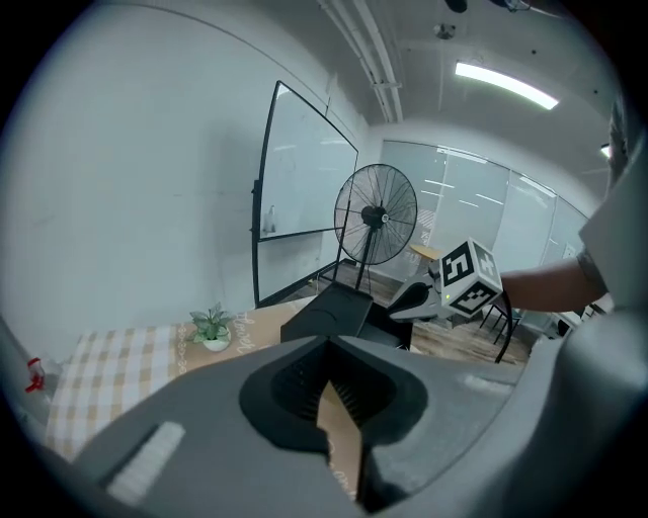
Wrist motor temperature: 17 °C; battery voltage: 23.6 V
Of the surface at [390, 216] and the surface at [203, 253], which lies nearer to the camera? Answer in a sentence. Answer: The surface at [203, 253] sits closer.
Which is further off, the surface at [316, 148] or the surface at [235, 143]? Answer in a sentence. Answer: I think the surface at [316, 148].
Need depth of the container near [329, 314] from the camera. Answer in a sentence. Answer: That's 338 mm.
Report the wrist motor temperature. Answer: 17 °C
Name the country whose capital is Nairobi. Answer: Nairobi is the capital of Kenya.
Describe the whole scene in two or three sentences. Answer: A wide-angle view shows a room with white walls, a whiteboard on a stand, a large black fan and glass panels at the back. A table with a checkered cloth and a small potted plant is on the left, and a person's arm reaches in from the right near a cube covered in black-and-white markers. Grey and black gripper parts fill the bottom of the view.
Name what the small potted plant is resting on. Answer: A table with a cloth
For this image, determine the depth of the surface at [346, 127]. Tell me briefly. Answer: Somewhere near 1455 mm.
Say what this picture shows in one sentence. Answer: It shows a fisheye view from a gripper in a bright indoor room, with furnishings around it and a person's arm on the right.
